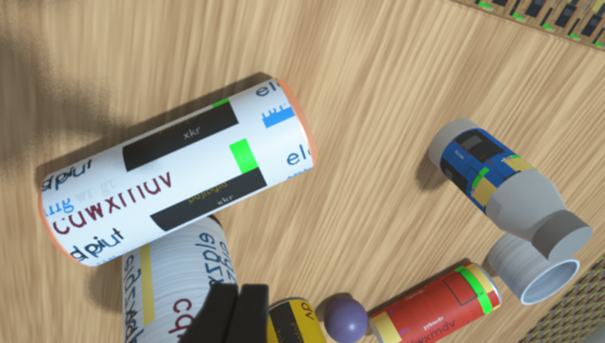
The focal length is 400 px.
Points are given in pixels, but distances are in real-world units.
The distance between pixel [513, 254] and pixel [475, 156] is 0.21 m.
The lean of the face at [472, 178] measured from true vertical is 0 deg.
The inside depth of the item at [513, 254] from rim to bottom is 0.05 m.
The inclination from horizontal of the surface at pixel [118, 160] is 78 deg.
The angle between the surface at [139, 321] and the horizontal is 90 deg.
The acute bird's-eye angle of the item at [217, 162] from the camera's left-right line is 15 deg.
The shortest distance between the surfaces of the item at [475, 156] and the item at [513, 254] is 0.16 m.
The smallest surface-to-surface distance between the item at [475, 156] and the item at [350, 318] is 0.15 m.
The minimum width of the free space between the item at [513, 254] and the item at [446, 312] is 0.02 m.
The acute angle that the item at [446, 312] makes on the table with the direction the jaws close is 22 deg.
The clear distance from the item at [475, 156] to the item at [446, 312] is 0.15 m.
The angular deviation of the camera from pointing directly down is 43 deg.
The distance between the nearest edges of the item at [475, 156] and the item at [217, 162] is 0.12 m.
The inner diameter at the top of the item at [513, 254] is 0.07 m.
